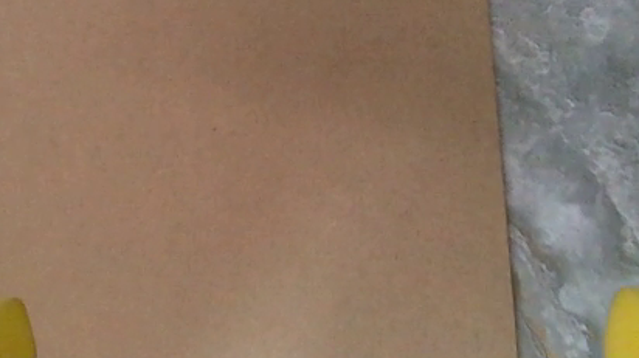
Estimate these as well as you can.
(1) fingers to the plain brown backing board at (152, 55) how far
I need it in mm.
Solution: 94
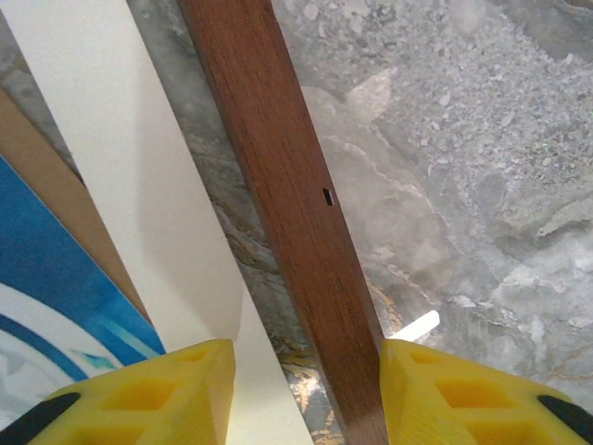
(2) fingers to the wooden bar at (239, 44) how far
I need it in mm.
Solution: 78
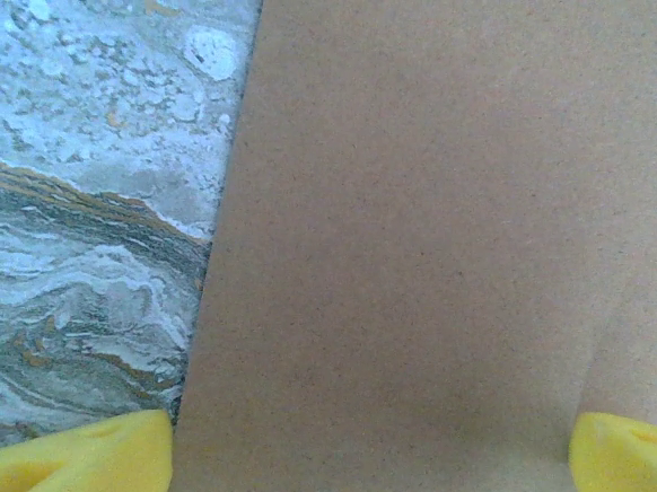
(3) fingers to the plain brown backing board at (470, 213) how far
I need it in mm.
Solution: 53
